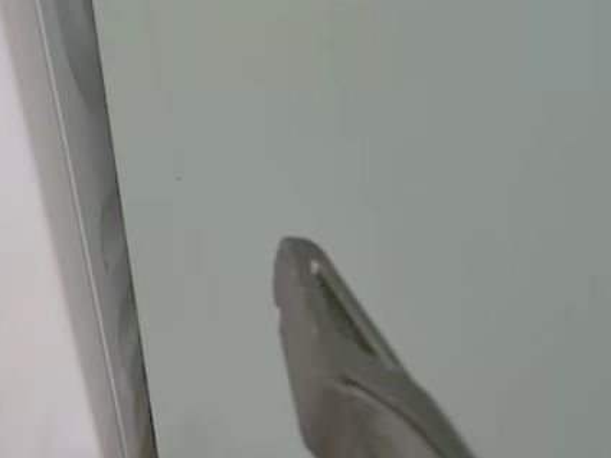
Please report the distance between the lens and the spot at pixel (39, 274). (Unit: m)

0.378

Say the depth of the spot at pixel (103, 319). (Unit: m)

0.423

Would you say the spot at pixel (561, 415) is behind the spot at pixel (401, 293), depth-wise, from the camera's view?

Yep.

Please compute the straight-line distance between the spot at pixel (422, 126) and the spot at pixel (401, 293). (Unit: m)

0.106

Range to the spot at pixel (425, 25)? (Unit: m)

0.321

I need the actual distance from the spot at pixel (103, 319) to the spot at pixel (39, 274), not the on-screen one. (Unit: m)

0.059

